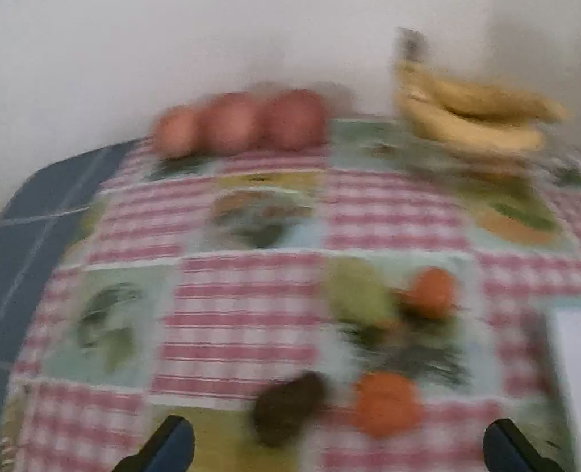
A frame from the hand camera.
3D dist the spot at x=569, y=76 to the spot at x=140, y=239 (centimetres) = 58.3
3D dist the spot at x=571, y=466 to the spot at x=140, y=97 (centimetres) = 64.3
3D dist the spot at x=47, y=257 to the spot at x=486, y=132 (centimetres) = 49.7
extra camera distance the spot at x=140, y=97 compared to the spot at x=569, y=76 (centimetres) = 13.7
